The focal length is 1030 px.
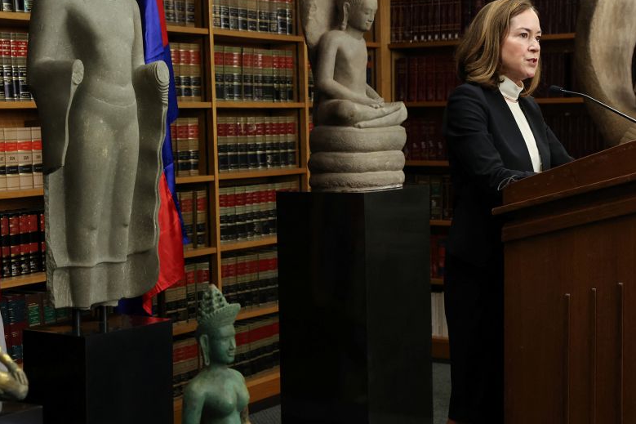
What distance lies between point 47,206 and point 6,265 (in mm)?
1241

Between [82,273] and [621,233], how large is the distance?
152 centimetres

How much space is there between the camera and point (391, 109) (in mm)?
3902

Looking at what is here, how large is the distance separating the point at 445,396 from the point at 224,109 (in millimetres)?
1798

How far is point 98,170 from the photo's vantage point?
9.56 ft

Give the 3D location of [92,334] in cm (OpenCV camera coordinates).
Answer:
(-64, 35, 290)

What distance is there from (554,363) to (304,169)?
317cm

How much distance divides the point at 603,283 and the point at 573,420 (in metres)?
0.32

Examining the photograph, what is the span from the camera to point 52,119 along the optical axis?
282 centimetres

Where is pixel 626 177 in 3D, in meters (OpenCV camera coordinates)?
(0.65, -0.07, 2.17)

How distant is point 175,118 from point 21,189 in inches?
26.4

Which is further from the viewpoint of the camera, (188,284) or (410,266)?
(188,284)

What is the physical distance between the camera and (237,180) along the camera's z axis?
204 inches

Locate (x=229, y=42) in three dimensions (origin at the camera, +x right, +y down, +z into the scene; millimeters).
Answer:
(-437, -843, 5088)

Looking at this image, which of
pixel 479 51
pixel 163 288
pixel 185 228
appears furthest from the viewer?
pixel 185 228

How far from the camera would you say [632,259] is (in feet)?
7.27

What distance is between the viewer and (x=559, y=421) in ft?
7.65

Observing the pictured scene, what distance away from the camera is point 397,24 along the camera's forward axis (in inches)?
237

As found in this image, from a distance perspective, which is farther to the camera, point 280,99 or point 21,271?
point 280,99

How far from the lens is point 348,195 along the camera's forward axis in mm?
3728

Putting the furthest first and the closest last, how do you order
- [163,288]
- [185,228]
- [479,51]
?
1. [185,228]
2. [163,288]
3. [479,51]

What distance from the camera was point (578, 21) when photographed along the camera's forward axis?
15.6 feet

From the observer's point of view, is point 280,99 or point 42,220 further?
point 280,99
